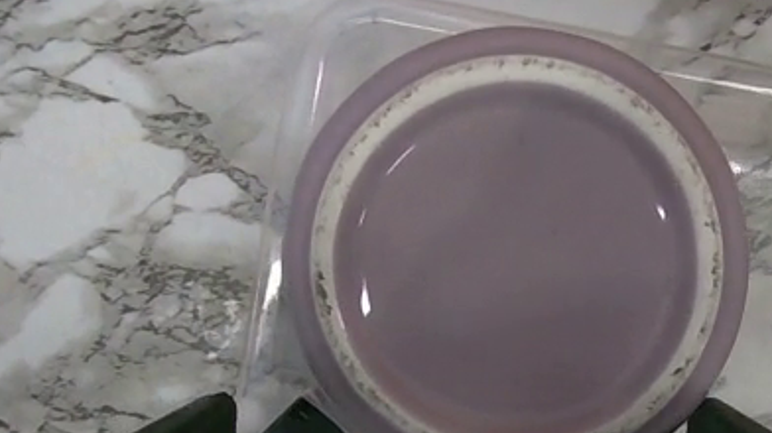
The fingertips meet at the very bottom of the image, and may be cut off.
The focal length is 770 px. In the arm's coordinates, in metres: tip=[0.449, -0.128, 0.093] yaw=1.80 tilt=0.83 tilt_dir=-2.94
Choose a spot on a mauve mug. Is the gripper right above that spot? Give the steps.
Mauve mug: at (516, 239)
Spot straight below the gripper: (460, 416)
Offset right in the image ≈ 0.010 m
Offset up in the image ≈ 0.034 m
Image right, in the arm's axes = (cos(yaw), sin(yaw)) = (cos(1.80), sin(1.80)) = (-0.227, 0.974)
Image up, in the arm's axes = (-sin(yaw), cos(yaw)) = (-0.974, -0.227)
Move = offset right × image right + offset up × image up = 0.010 × (-0.227, 0.974) + 0.034 × (-0.974, -0.227) = (-0.035, 0.002) m
Target = tip + move = (0.449, -0.128) + (-0.035, 0.002) = (0.414, -0.126) m
Length of the move = √((-0.035)² + 0.002²) = 0.035 m
Lined up (within 0.02 m)? 0.035 ≥ 0.02, so no
